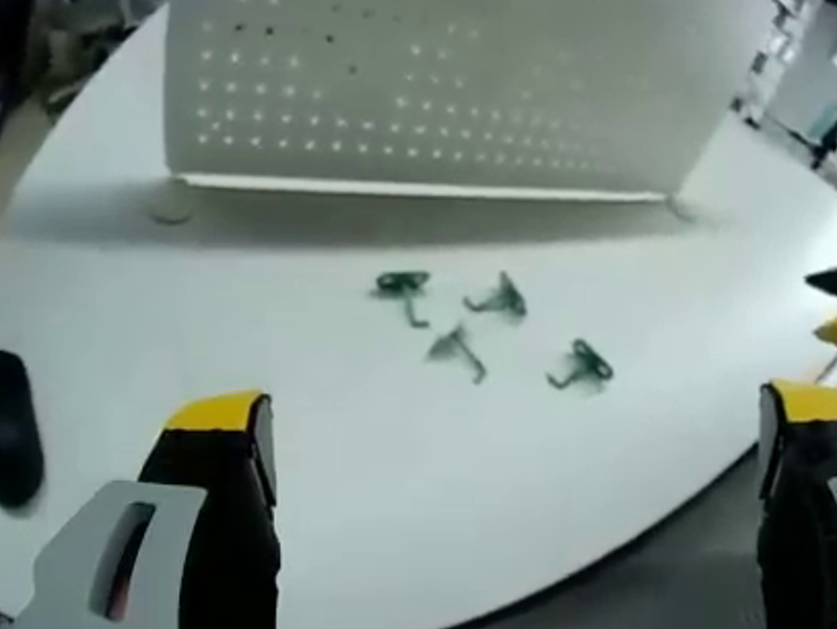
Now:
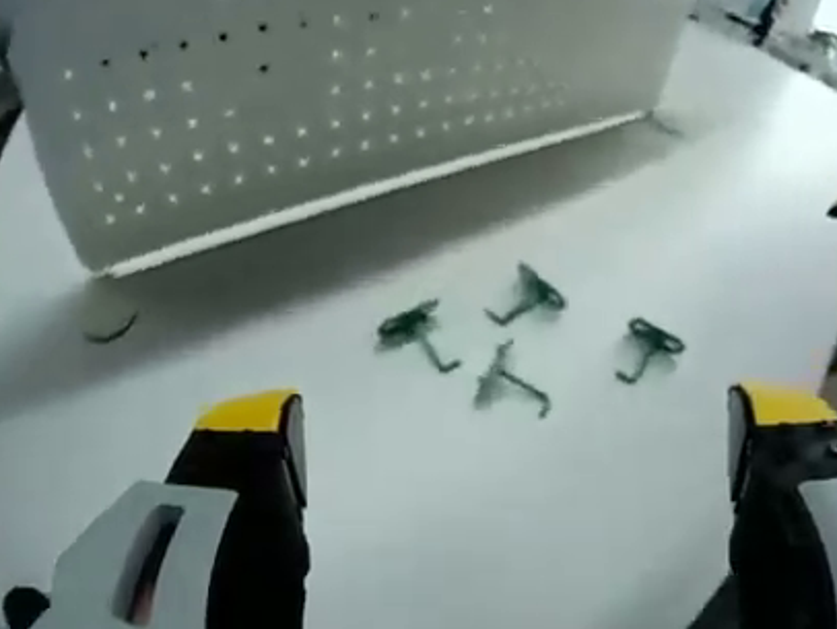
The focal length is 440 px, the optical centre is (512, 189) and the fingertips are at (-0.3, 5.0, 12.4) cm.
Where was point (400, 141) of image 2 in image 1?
[441, 158]
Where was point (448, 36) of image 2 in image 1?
[499, 84]
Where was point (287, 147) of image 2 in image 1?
[353, 133]
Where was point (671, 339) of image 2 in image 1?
[604, 366]
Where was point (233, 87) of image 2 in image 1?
[326, 75]
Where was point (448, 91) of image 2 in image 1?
[488, 130]
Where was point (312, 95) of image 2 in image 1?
[383, 101]
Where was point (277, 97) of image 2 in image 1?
[356, 94]
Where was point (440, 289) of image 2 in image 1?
[434, 270]
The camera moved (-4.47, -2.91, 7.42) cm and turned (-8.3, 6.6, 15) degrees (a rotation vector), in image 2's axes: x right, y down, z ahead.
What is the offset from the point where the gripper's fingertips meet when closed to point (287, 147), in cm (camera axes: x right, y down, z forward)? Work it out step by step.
Same point in image 1: (353, 133)
Lens distortion: too large to triangulate
Estimated depth: about 27.8 cm
Right of the camera: about -15.7 cm
Down from the camera: about -2.9 cm
Offset = (right, down, depth) - fingertips = (-15.7, -2.9, 27.8) - (-0.3, 5.0, 12.4) = (-15.4, -7.9, 15.4) cm
Between the fingers? no
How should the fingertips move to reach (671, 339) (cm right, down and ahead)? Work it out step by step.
Same point in image 1: (604, 366)
Lens distortion: large, but it has little effect on this depth
Corrected for the turn = (604, 366) rotated by (8.3, -6.6, -15) degrees = (582, 272)
Disparity in x = 582 - 671 = -89 px
Pixels from centre = 582 - 512 = 70 px
Depth = (focal length * move right - pixels from centre * move ahead) / disparity = (440 * (-4.47) - 70 * 7.42) / (-89) = (-1966.8 - 519.4) / (-89) = -2486.2 / (-89) = 27.9 cm
Right of the camera: about 11.1 cm
Down from the camera: about 10.5 cm
Offset = (right, down, depth) - fingertips = (11.1, 10.5, 27.9) - (-0.3, 5.0, 12.4) = (11.4, 5.5, 15.5) cm
Between the fingers? no
